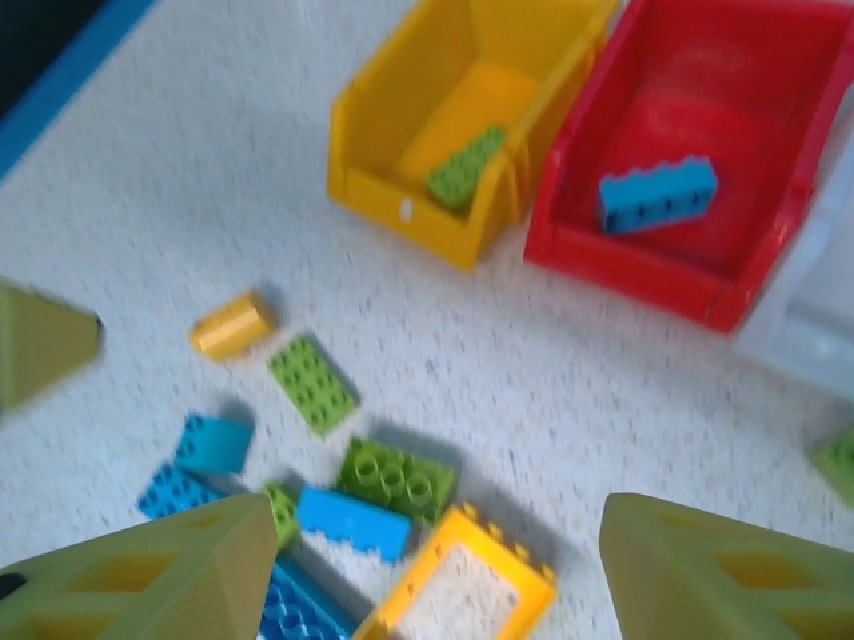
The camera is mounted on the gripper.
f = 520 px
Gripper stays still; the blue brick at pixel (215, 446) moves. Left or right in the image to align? Right.
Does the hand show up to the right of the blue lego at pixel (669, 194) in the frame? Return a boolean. False
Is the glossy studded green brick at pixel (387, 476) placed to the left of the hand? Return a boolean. True
